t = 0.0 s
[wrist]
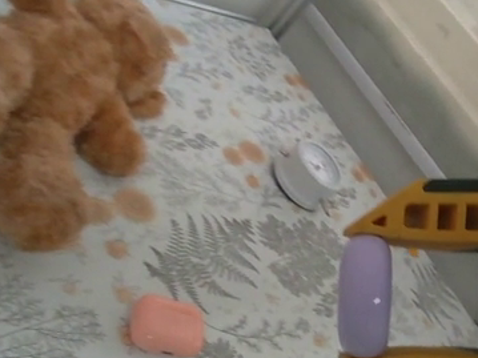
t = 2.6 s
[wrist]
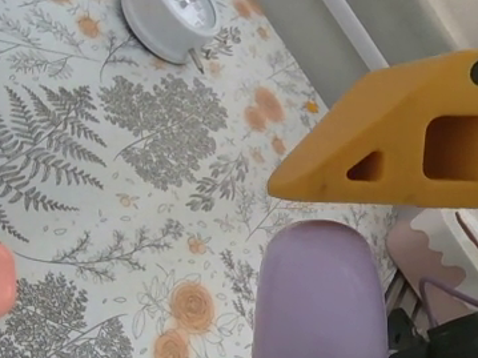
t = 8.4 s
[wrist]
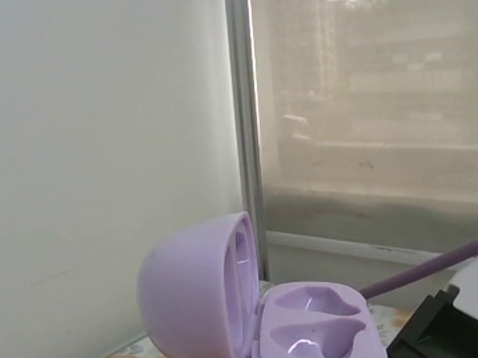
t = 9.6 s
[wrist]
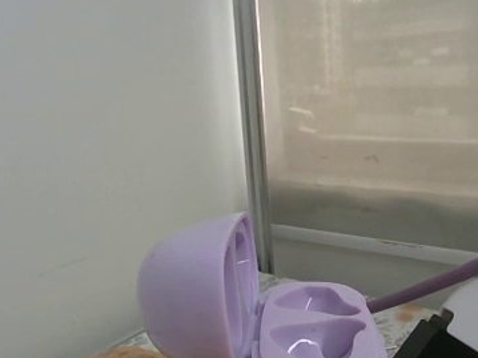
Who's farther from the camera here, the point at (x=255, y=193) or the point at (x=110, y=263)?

That's the point at (x=255, y=193).

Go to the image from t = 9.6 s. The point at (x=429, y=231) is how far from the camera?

Depth: 89.3 cm.

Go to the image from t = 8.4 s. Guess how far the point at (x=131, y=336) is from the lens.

It's roughly 89.1 cm from the lens.

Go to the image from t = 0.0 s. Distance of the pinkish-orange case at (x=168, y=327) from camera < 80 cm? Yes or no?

yes

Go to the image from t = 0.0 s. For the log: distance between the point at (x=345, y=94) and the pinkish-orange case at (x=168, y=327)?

69.2 cm

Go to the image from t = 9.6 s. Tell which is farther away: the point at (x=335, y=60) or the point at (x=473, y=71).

The point at (x=335, y=60), I'd say.

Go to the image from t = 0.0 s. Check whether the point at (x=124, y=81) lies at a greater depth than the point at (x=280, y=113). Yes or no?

no

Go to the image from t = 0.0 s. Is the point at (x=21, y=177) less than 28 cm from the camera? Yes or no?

no

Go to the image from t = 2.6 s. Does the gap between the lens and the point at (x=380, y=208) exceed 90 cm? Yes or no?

no

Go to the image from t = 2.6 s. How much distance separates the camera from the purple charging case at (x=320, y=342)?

6.8 cm, roughly.

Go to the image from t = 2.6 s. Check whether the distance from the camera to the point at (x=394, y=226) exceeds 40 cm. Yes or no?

yes

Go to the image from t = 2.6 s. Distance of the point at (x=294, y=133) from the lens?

I'd estimate 61.3 cm.

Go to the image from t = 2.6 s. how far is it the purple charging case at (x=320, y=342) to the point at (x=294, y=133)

Around 55.2 cm.

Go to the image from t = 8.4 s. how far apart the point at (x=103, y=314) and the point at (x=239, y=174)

37.1 cm

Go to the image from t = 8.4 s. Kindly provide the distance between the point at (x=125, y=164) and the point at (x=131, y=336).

About 28.6 cm apart.

